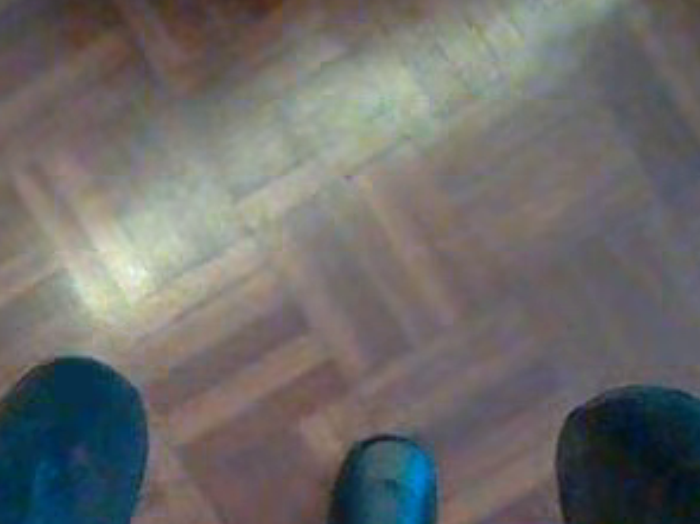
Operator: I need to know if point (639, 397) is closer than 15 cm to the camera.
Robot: yes
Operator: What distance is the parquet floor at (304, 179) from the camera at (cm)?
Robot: about 67.4 cm
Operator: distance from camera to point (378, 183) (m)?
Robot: about 0.673 m
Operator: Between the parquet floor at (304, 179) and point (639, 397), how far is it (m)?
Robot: about 0.587 m
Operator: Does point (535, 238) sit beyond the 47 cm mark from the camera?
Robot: yes
